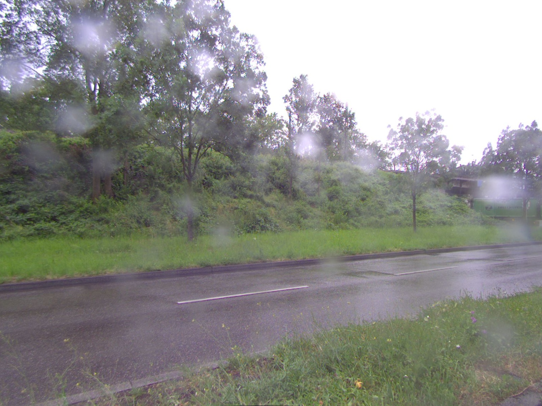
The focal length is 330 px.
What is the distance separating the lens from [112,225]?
561 inches

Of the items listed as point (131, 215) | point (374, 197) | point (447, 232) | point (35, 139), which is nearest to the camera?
point (131, 215)

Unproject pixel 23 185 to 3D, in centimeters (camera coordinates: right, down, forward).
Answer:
(-1186, -81, 1568)

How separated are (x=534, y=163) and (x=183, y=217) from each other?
28.6 meters

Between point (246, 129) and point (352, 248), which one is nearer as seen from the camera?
point (246, 129)

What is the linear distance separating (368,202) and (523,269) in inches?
625

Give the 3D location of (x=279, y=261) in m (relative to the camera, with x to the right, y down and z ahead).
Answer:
(0.29, 1.83, 10.85)

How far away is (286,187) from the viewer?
2462cm

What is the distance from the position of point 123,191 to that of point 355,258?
12817 millimetres

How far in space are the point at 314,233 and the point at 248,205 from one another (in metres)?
4.50

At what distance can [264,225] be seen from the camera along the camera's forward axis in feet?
59.9

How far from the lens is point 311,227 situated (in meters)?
19.6

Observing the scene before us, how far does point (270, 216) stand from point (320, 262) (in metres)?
7.53

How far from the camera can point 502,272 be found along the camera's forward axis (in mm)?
9028

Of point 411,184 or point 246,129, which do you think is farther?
point 411,184

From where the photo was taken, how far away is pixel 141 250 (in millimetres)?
11208

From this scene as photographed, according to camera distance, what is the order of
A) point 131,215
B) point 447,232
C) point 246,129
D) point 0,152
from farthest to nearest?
point 447,232 → point 0,152 → point 131,215 → point 246,129

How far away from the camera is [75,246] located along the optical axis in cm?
1106

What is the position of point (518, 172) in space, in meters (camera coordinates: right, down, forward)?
(21.26, -2.54, 29.34)

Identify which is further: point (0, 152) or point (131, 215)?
point (0, 152)

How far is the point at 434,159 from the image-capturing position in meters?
23.0

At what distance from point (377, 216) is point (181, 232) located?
14258 millimetres

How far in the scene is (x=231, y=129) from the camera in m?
11.9
